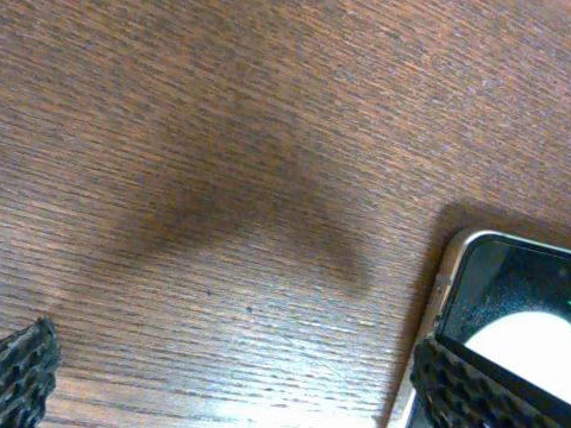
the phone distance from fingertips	93 millimeters
